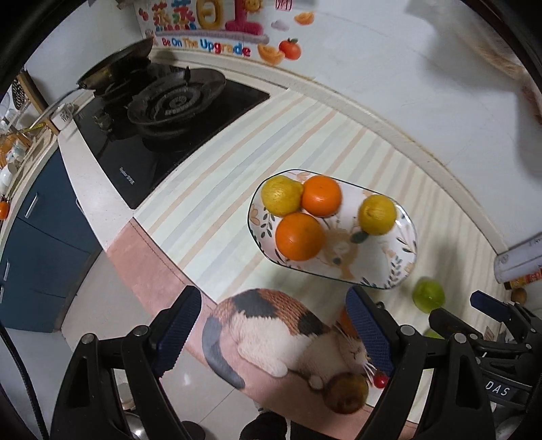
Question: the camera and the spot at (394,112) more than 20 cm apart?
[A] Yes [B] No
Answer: [A]

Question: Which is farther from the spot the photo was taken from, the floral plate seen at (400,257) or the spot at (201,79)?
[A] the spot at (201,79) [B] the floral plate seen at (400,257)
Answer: [A]

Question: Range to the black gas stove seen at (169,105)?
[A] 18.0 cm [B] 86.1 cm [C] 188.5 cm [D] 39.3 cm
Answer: [D]

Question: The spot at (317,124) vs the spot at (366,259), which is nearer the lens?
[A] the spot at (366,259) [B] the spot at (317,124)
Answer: [A]

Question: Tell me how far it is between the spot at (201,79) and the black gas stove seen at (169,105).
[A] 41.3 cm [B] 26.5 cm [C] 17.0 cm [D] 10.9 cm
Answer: [D]

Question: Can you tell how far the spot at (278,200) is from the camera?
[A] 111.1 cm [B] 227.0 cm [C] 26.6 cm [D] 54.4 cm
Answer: [C]

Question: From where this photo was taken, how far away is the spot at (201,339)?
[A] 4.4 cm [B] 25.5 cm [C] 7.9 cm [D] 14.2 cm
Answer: [B]

